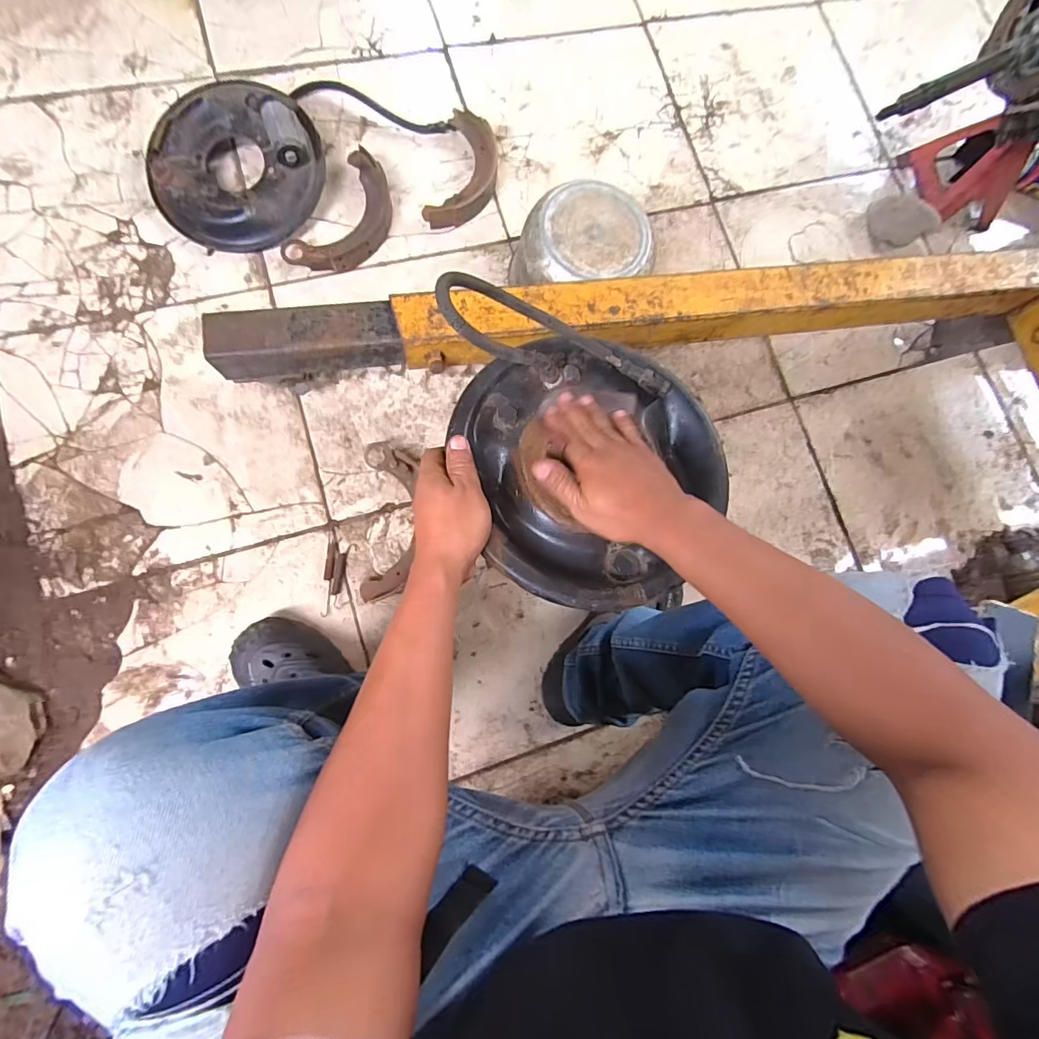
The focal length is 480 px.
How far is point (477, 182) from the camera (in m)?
0.80
